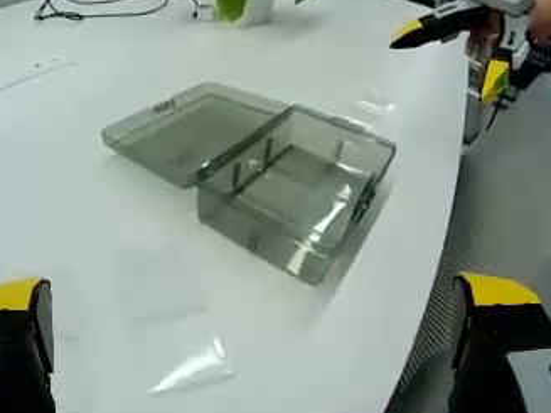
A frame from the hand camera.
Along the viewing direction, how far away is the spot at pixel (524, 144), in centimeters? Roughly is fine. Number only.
31
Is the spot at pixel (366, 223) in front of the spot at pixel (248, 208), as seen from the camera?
no
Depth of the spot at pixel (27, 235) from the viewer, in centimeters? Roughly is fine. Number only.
23
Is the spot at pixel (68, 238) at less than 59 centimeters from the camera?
yes
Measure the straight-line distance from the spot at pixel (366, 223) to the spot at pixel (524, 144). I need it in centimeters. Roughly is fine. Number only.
20
